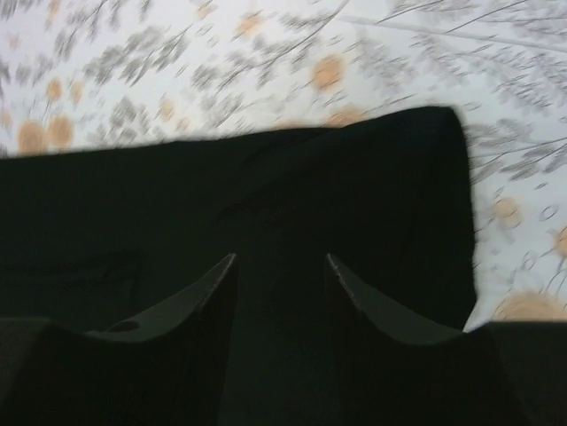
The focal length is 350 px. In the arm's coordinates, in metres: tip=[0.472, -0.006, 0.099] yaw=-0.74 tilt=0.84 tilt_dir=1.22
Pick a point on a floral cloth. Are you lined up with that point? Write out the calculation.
Floral cloth: pixel (99, 74)
Spot straight below the gripper: (335, 231)
Error right in the image ≈ -0.204 m
Error up in the image ≈ 0.121 m
Image right, in the arm's axes = (cos(yaw), sin(yaw)) = (cos(-0.74), sin(-0.74)) = (0.738, -0.674)
Image up, in the arm's axes = (-sin(yaw), cos(yaw)) = (0.674, 0.738)
Move = error right × image right + error up × image up = -0.204 × (0.738, -0.674) + 0.121 × (0.674, 0.738) = (-0.069, 0.227) m
New position = tip + move = (0.472, -0.006) + (-0.069, 0.227) = (0.403, 0.221) m
Length of the move = √((-0.069)² + 0.227²) = 0.237 m
Lined up (within 0.02 m)? 0.237 ≥ 0.02, so no
